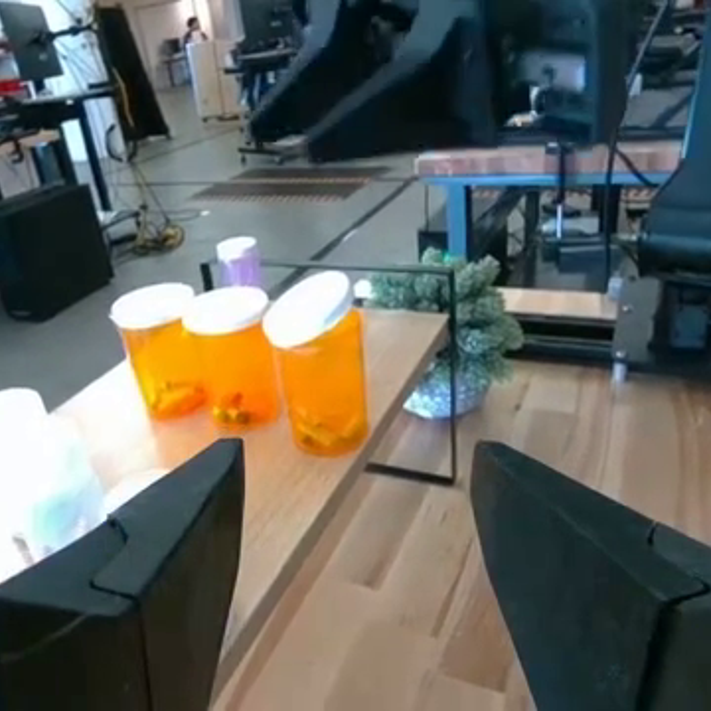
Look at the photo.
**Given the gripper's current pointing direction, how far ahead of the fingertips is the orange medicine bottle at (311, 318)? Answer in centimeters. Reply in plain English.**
The gripper's remaining advance to be level with the orange medicine bottle at (311, 318) is 19.4 centimeters.

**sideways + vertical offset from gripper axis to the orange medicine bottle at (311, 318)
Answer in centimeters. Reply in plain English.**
The alignment correction needed for the orange medicine bottle at (311, 318) in the gripper's own frame is 1.1 centimeters to the left and 2.9 centimeters down.

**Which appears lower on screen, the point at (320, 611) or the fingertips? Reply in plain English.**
In the photo, the point at (320, 611) appears lower than the fingertips.

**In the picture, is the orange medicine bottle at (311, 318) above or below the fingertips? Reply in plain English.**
The orange medicine bottle at (311, 318) appears above the fingertips in the picture.

